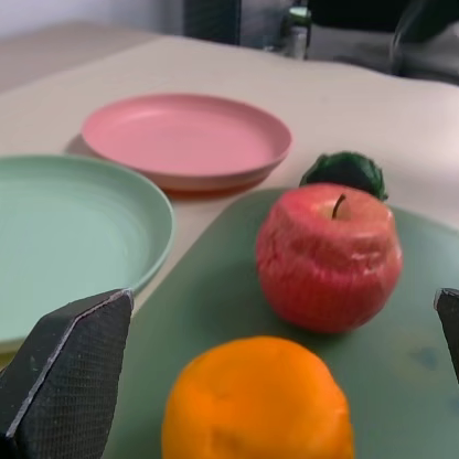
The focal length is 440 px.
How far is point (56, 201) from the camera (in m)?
0.328
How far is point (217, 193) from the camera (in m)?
0.358
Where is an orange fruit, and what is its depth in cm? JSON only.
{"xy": [258, 457], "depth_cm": 12.7}
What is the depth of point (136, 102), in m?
0.467
